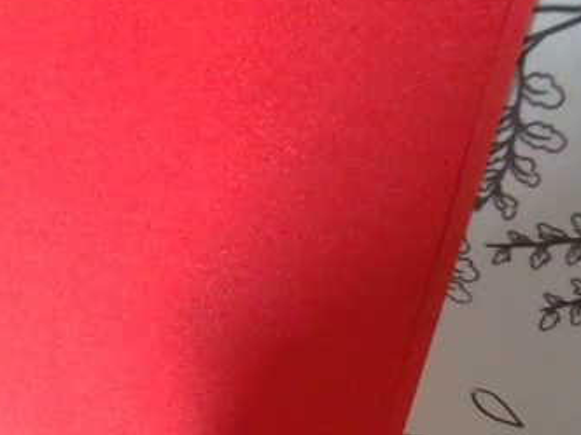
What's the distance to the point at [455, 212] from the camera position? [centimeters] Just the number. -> 6.6
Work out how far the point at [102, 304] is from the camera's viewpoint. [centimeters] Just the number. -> 8.1
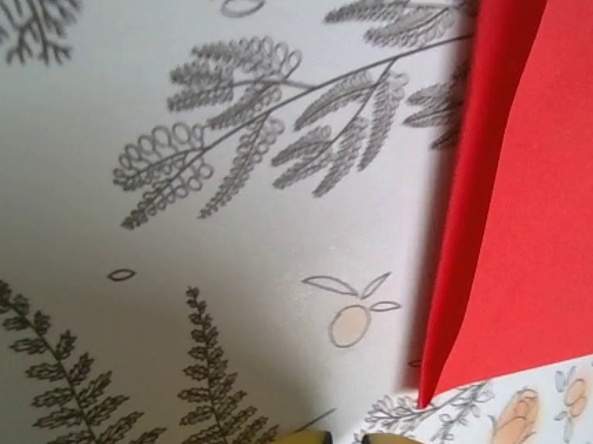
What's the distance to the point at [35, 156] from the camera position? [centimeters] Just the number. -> 6.5
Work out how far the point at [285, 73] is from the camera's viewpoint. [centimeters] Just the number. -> 8.0
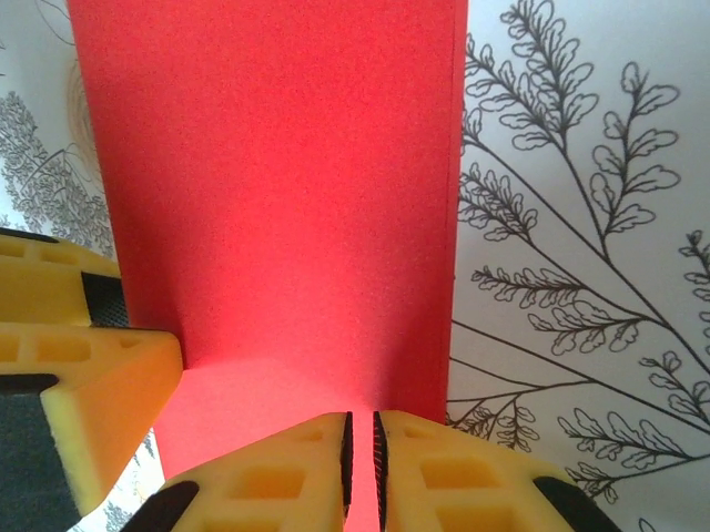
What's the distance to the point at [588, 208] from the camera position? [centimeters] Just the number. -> 6.4
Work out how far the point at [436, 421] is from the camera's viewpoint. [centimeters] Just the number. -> 9.1
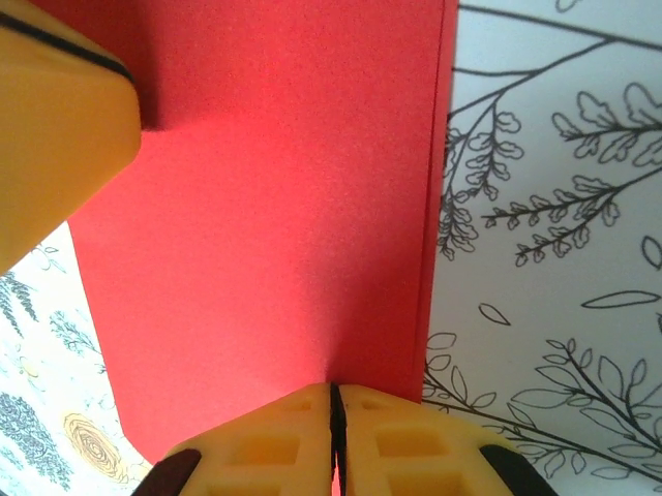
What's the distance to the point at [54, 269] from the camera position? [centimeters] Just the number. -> 12.5
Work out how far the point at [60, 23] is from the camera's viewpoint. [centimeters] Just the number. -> 7.8
